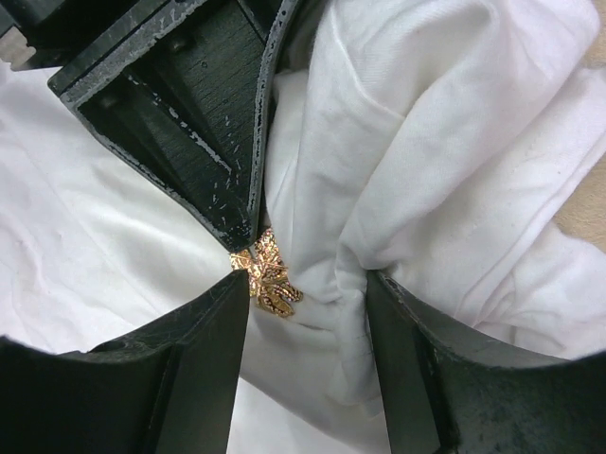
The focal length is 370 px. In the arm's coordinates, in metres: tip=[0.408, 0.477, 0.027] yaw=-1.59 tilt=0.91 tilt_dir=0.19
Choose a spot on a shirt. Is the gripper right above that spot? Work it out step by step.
Shirt: pixel (454, 142)
Spot straight below the gripper: (307, 277)
Error right in the picture ≈ 0.052 m
Error up in the picture ≈ 0.044 m
Picture right, in the arm's axes = (cos(yaw), sin(yaw)) = (cos(-1.59), sin(-1.59)) = (-0.019, -1.000)
Picture up, in the arm's axes = (-sin(yaw), cos(yaw)) = (1.000, -0.019)
Move = error right × picture right + error up × picture up = 0.052 × (-0.019, -1.000) + 0.044 × (1.000, -0.019) = (0.043, -0.053) m
New position = tip + move = (0.408, 0.477) + (0.043, -0.053) = (0.451, 0.424) m
Length of the move = √(0.043² + (-0.053)²) = 0.068 m
Lined up (within 0.02 m)? 0.068 ≥ 0.02, so no
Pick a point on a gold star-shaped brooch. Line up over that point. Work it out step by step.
Gold star-shaped brooch: pixel (267, 276)
Spot straight below the gripper: (307, 277)
Error right in the picture ≈ -0.017 m
Error up in the picture ≈ 0.001 m
Picture right, in the arm's axes = (cos(yaw), sin(yaw)) = (cos(-1.59), sin(-1.59)) = (-0.019, -1.000)
Picture up, in the arm's axes = (-sin(yaw), cos(yaw)) = (1.000, -0.019)
Move = error right × picture right + error up × picture up = -0.017 × (-0.019, -1.000) + 0.001 × (1.000, -0.019) = (0.001, 0.017) m
New position = tip + move = (0.408, 0.477) + (0.001, 0.017) = (0.409, 0.494) m
Length of the move = √(0.001² + 0.017²) = 0.017 m
Lined up already (within 0.02 m)? 0.017 < 0.02, so yes
